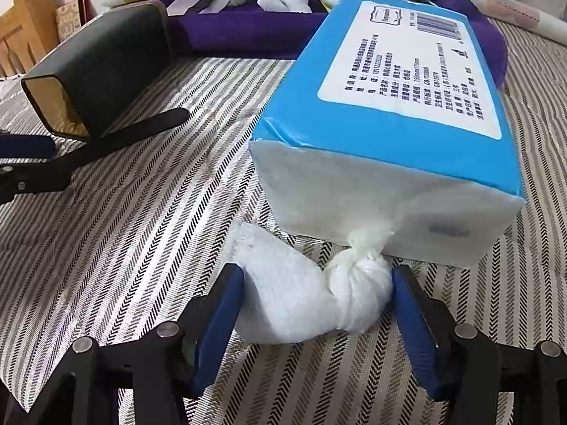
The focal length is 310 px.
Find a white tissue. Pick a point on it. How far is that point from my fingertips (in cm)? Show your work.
Where the fingertips would meet: at (319, 276), depth ≈ 12.9 cm
White tissue: at (292, 304), depth ≈ 10.1 cm
Ahead = object depth - fingertip depth = 10.1 - 12.9 = -2.8 cm
Right of the fingertips ≈ -1.0 cm
Down from the fingertips ≈ 0.2 cm
Total distance = √(ahead² + right² + down²) = √((-2.8)² + (-1.0)² + 0.2²) = 3.0 cm
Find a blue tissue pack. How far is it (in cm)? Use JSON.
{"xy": [383, 129], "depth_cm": 8.8}
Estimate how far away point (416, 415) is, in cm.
8.9
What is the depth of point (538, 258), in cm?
12.3
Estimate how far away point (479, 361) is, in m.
0.061
